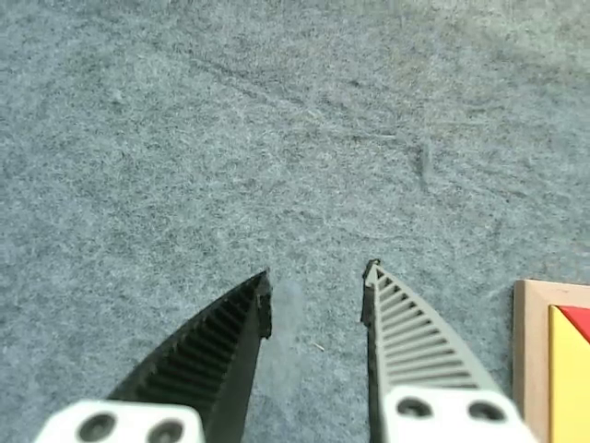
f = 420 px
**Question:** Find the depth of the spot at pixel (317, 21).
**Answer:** About 19.8 cm.

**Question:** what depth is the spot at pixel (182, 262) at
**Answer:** About 17.6 cm.

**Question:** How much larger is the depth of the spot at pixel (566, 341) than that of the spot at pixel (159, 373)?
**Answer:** About 7.2 cm.

